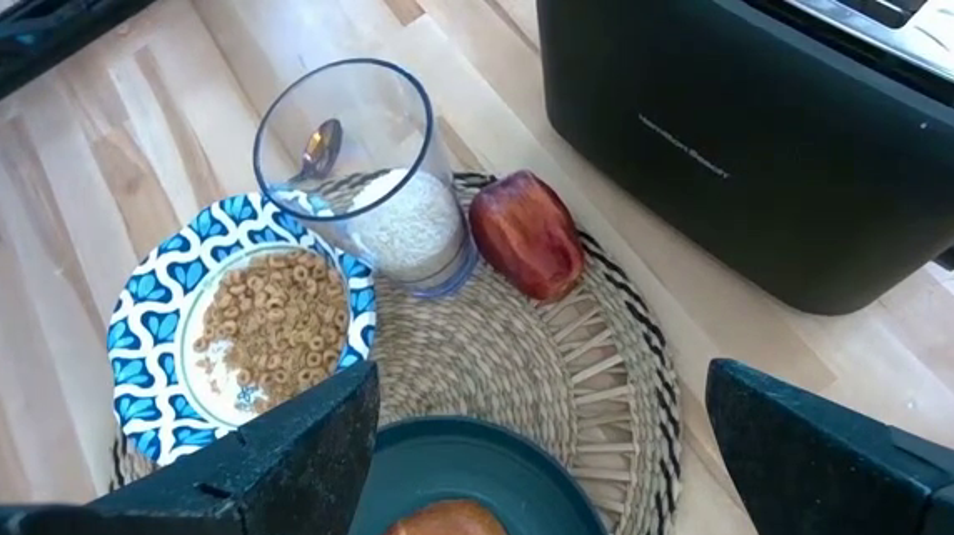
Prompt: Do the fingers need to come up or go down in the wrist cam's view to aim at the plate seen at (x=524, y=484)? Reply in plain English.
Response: The gripper, to aim squarely at the plate seen at (x=524, y=484), must move in the image down.

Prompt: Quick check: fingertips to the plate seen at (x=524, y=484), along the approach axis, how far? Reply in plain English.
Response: The gripper's remaining advance to be level with the plate seen at (x=524, y=484) is 15.9 centimeters.

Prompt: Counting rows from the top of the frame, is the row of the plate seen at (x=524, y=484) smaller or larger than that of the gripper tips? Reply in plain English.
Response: The row number is larger for the plate seen at (x=524, y=484).

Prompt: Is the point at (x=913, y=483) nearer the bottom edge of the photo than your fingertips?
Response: Yes.

